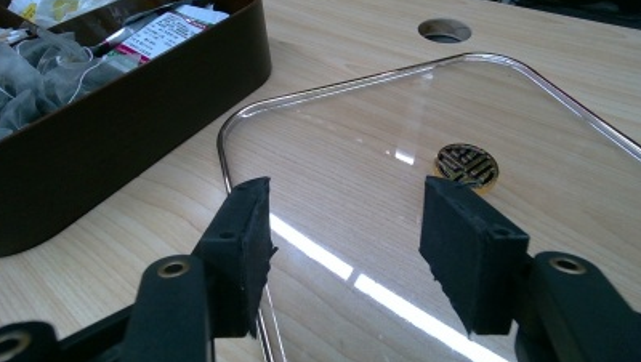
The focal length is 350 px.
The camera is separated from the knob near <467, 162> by 185 mm.
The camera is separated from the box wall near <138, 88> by 198 mm.
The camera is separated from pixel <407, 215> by 200 mm.
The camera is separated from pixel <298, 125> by 253 mm.
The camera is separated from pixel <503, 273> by 71 mm.
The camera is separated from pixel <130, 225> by 202 mm.
